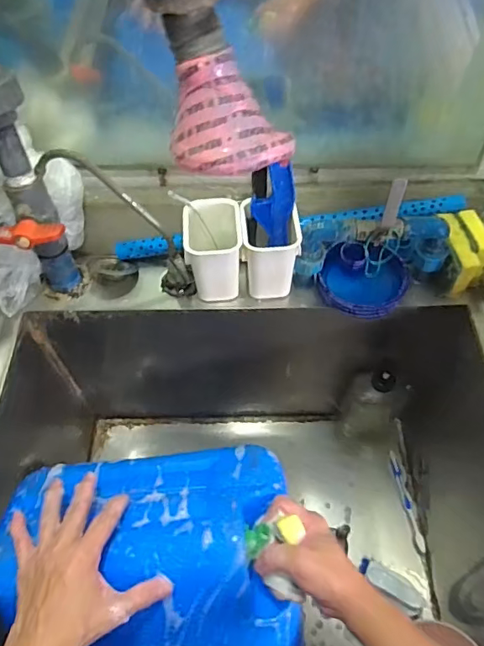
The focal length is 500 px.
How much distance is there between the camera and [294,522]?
0.500m

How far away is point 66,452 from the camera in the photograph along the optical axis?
1.072 meters

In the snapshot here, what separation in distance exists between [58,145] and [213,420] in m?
0.607

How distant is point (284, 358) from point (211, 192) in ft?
1.360

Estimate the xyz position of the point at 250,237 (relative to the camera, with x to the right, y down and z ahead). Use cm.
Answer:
(1.2, -11.2, 65.3)

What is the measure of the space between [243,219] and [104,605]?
44.1 cm

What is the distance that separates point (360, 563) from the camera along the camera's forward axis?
870 mm

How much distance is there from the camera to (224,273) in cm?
65.5

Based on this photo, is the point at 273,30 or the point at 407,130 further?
the point at 273,30

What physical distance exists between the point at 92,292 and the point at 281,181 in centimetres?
31.3

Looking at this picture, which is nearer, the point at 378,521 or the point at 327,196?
the point at 327,196

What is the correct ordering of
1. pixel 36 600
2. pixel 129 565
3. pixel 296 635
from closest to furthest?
pixel 36 600, pixel 129 565, pixel 296 635

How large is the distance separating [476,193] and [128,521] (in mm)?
638

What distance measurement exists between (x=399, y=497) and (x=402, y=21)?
782 millimetres

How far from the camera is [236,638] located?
528mm

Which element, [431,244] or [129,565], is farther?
[431,244]

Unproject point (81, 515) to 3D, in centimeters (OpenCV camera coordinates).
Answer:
(-15.6, 18.8, 48.6)

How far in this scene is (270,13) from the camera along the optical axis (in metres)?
1.041

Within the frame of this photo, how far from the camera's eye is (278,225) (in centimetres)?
64.4

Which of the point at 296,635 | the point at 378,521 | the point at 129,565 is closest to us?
the point at 129,565

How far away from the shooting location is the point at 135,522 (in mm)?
516

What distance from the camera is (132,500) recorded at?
54.2 centimetres

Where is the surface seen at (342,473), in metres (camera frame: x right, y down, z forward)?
(0.196, 0.292, 0.969)
